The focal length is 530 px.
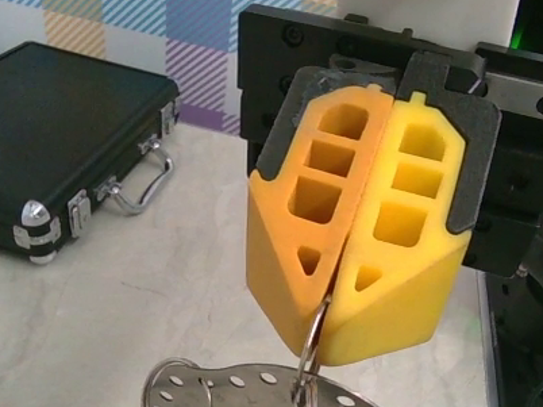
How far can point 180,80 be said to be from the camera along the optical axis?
0.779 meters

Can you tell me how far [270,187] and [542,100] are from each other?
85 millimetres

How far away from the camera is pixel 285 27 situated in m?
0.153

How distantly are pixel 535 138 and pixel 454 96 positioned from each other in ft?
0.133

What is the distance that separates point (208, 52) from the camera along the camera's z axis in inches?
29.41

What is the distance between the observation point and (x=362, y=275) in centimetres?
10.7

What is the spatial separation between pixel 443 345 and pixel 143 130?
0.389m

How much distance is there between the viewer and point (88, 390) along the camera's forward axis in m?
0.389

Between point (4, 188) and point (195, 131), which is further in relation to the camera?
point (195, 131)

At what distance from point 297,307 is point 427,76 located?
71 mm

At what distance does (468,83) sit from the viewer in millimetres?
138

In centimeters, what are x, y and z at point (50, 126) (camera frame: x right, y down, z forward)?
(-21.8, -7.5, 55.0)

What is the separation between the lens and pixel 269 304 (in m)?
0.117

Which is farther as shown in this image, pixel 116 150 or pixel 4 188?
pixel 116 150

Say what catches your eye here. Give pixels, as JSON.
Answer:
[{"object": "grey keyring", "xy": [199, 402]}]

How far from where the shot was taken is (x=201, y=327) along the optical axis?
1.472 ft

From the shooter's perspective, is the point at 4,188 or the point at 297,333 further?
the point at 4,188

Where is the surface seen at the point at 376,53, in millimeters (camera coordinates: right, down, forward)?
(29, -41, 149)
